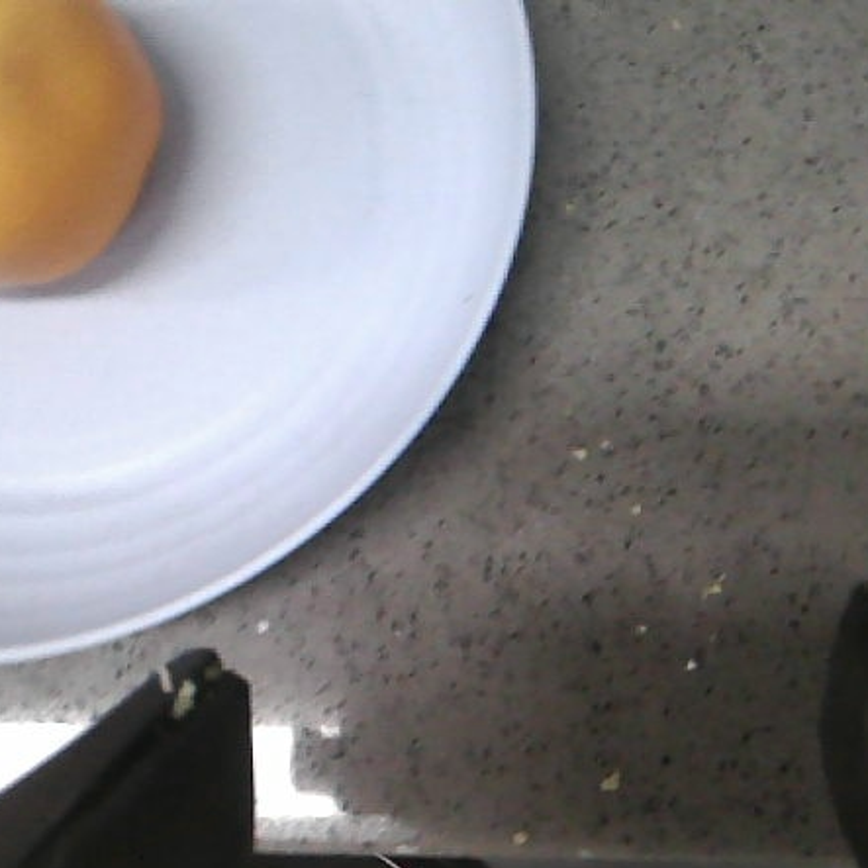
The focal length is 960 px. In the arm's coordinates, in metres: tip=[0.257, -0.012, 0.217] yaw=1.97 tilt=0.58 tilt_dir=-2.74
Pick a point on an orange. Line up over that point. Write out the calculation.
Orange: pixel (24, 98)
Where the gripper would land: (535, 691)
Gap right in the image ≈ -0.095 m
Gap up in the image ≈ 0.110 m
Image right, in the arm's axes = (cos(yaw), sin(yaw)) = (cos(1.97), sin(1.97)) = (-0.389, 0.921)
Image up, in the arm's axes = (-sin(yaw), cos(yaw)) = (-0.921, -0.389)
Move = gap right × image right + gap up × image up = -0.095 × (-0.389, 0.921) + 0.110 × (-0.921, -0.389) = (-0.064, -0.130) m
New position = tip + move = (0.257, -0.012) + (-0.064, -0.130) = (0.193, -0.142) m
Distance to move = √((-0.064)² + (-0.130)²) = 0.145 m
Lined up before moving (within 0.02 m)? 0.145 ≥ 0.02, so no
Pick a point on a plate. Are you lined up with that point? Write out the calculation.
Plate: pixel (134, 432)
Where the gripper would land: (535, 691)
Gap right in the image ≈ -0.092 m
Gap up in the image ≈ 0.059 m
Image right, in the arm's axes = (cos(yaw), sin(yaw)) = (cos(1.97), sin(1.97)) = (-0.389, 0.921)
Image up, in the arm's axes = (-sin(yaw), cos(yaw)) = (-0.921, -0.389)
Move = gap right × image right + gap up × image up = -0.092 × (-0.389, 0.921) + 0.059 × (-0.921, -0.389) = (-0.019, -0.108) m
New position = tip + move = (0.257, -0.012) + (-0.019, -0.108) = (0.238, -0.120) m
Distance to move = √((-0.019)² + (-0.108)²) = 0.110 m
Lined up (within 0.02 m)? 0.110 ≥ 0.02, so no
